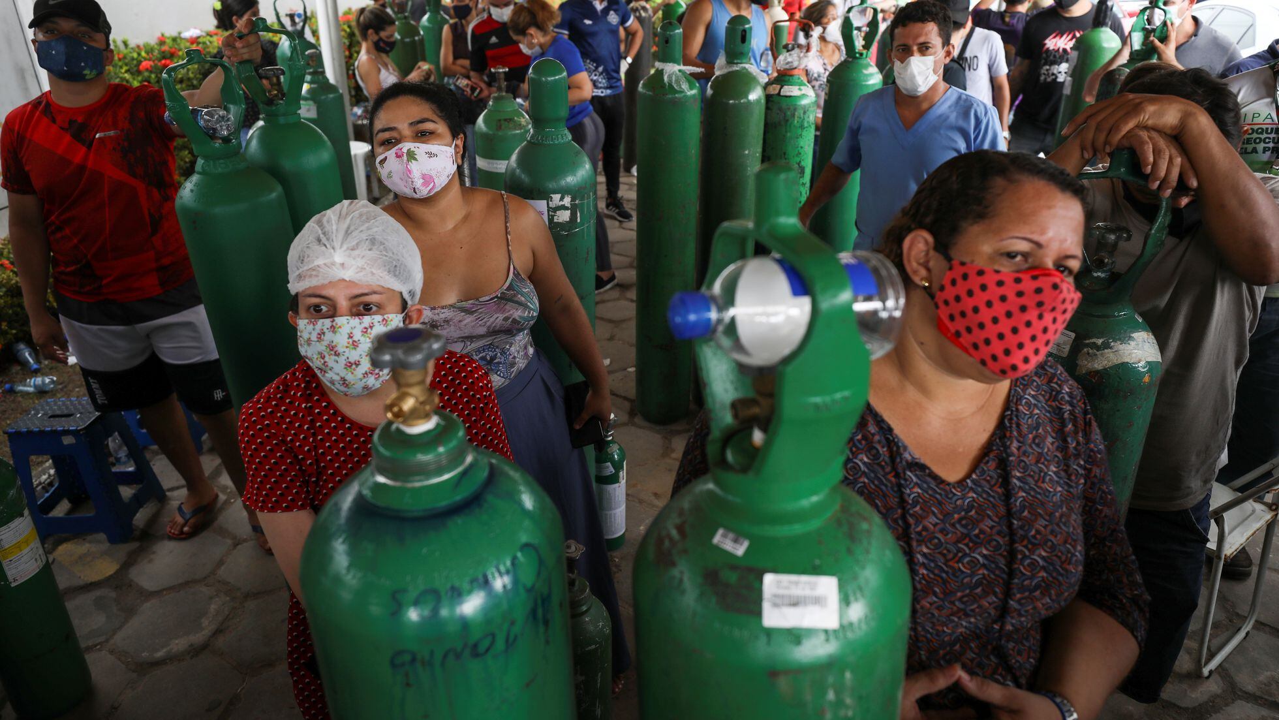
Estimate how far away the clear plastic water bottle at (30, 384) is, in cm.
444.1
